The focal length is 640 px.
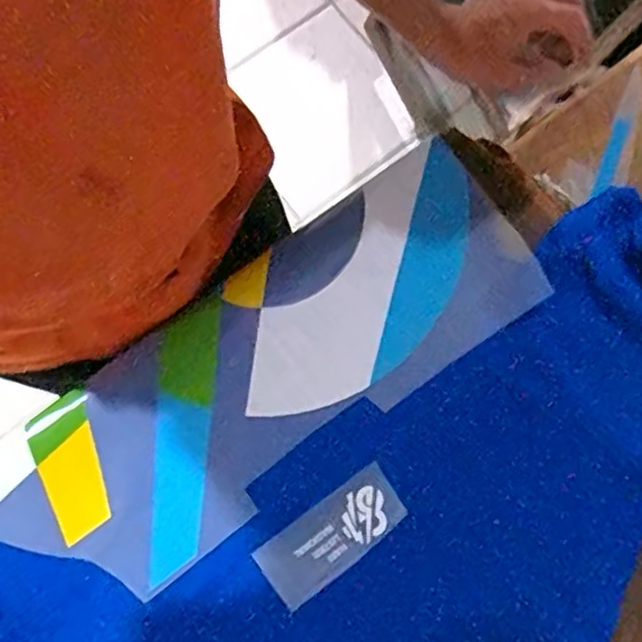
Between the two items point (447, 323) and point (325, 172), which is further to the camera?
point (325, 172)

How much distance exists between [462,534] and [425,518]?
0.111 ft

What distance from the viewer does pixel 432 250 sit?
0.575 meters

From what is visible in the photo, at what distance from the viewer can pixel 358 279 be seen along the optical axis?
58.0 cm

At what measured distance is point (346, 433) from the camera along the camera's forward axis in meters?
0.559

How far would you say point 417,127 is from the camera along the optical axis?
1.439 m

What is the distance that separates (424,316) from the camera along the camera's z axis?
57.1 centimetres

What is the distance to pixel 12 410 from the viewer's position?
153.9cm

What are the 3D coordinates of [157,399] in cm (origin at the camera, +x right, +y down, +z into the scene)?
(-14.1, 6.8, 55.1)

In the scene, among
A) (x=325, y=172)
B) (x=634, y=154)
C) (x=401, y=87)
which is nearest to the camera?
(x=634, y=154)

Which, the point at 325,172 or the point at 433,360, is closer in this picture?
the point at 433,360

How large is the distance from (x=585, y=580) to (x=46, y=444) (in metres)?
0.472

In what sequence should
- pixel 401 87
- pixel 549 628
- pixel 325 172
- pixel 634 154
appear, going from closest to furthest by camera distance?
pixel 549 628, pixel 634 154, pixel 401 87, pixel 325 172

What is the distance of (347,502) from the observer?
0.548 metres

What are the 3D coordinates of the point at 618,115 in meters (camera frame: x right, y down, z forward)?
(0.297, -0.205, 0.641)

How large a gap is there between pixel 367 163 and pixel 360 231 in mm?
1022

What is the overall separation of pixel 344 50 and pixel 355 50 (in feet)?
0.099

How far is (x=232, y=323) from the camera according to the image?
1.874 feet

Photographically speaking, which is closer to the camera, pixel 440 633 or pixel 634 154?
pixel 440 633

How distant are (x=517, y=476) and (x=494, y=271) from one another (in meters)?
0.181

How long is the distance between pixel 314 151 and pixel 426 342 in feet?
3.684

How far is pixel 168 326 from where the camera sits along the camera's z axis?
56.5 cm

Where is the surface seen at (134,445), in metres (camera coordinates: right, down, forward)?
(-0.159, 0.107, 0.548)
